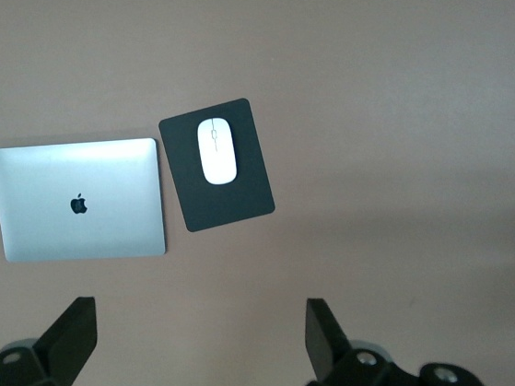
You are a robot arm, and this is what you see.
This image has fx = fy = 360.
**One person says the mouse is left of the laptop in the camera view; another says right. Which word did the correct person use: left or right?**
right

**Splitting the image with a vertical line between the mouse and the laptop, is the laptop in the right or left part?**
left

